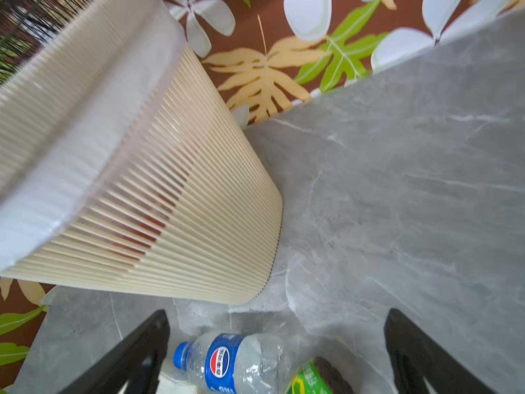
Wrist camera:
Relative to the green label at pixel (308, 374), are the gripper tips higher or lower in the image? higher
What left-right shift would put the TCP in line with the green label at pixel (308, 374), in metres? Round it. 0.03 m right
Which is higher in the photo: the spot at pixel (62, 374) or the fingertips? the fingertips
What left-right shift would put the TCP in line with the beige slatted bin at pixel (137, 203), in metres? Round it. 0.09 m left
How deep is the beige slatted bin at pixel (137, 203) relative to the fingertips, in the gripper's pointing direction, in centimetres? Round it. 7 cm
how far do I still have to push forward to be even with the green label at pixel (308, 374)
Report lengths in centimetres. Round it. 5 cm
